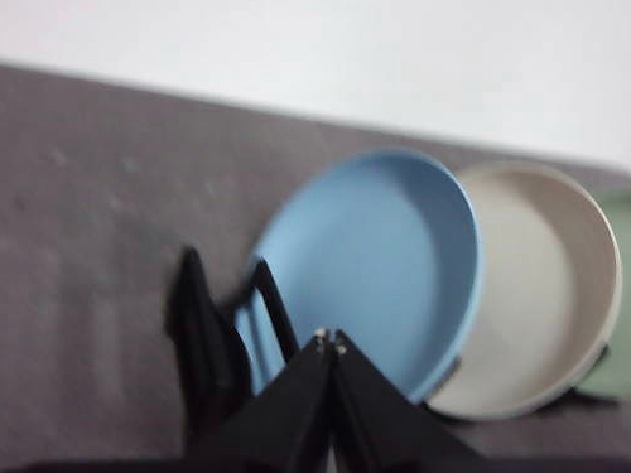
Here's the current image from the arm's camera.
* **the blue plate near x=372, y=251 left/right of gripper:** right
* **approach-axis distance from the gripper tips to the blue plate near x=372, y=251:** 26.2 cm
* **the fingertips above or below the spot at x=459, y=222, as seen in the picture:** below
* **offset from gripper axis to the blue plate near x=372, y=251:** right: 3.0 cm, then down: 8.3 cm
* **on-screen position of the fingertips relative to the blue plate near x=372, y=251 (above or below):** below
